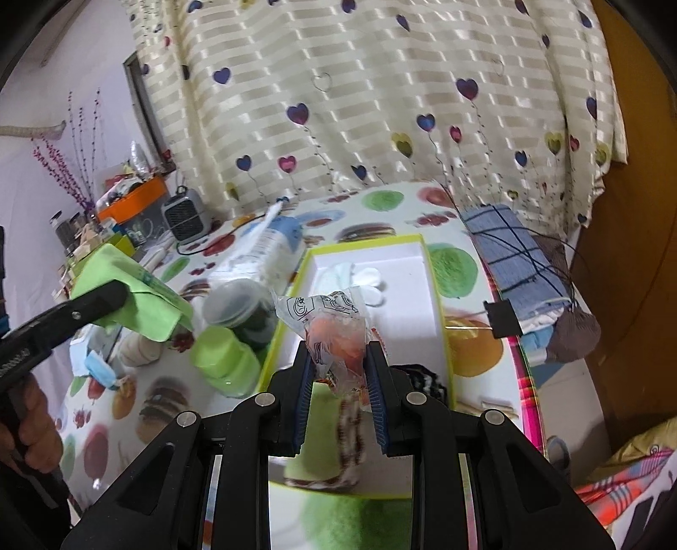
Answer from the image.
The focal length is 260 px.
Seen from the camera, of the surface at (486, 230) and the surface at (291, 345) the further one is the surface at (486, 230).
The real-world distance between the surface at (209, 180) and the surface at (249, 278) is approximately 22.3 inches.
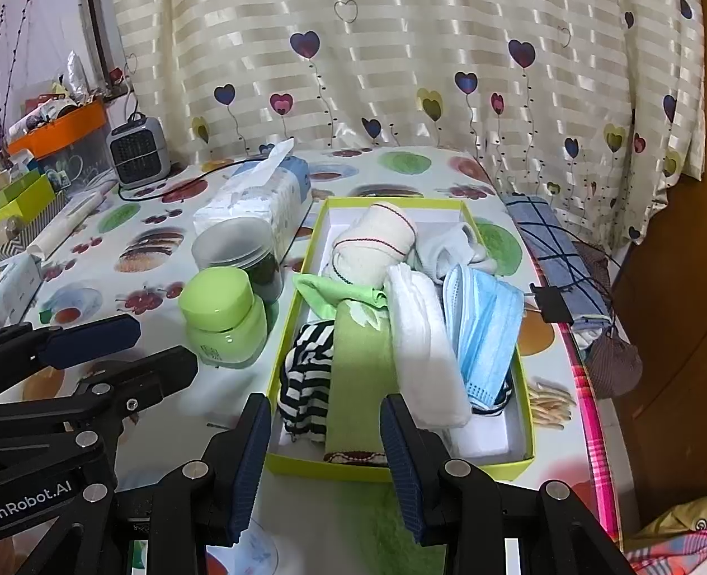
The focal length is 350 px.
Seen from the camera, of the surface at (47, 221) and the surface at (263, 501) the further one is the surface at (47, 221).
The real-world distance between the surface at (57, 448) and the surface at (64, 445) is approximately 0.1 inches.
